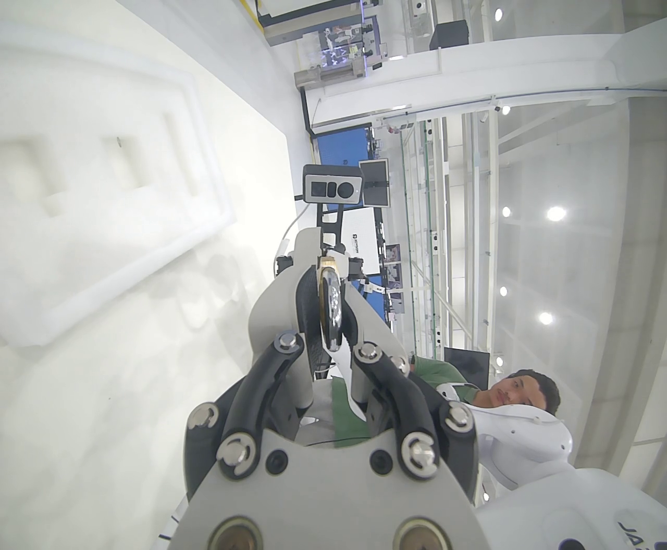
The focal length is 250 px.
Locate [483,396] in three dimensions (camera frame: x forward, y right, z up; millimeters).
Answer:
(986, 626, -446)

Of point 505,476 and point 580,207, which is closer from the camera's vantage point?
point 505,476

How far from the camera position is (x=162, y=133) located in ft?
0.910

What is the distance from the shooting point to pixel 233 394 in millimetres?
82

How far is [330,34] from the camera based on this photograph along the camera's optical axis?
3357 mm

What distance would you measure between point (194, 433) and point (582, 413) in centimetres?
538.4

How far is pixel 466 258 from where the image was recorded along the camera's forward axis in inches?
213.55

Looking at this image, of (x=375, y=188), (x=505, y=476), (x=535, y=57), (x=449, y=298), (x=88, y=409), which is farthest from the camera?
(x=449, y=298)

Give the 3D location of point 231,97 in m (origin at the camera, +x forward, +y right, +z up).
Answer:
(0.483, -0.197, 0.381)

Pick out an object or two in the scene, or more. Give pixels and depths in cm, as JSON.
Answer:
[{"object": "lock", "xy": [331, 307], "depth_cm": 11.6}]

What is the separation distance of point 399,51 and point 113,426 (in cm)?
550.5

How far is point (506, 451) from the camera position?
0.410m

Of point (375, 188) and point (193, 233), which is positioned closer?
point (193, 233)

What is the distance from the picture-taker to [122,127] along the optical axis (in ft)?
0.750

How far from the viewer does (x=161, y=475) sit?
0.279 metres

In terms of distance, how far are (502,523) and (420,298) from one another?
20.430ft

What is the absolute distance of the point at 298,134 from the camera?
140.61 inches

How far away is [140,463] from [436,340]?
6.585 metres
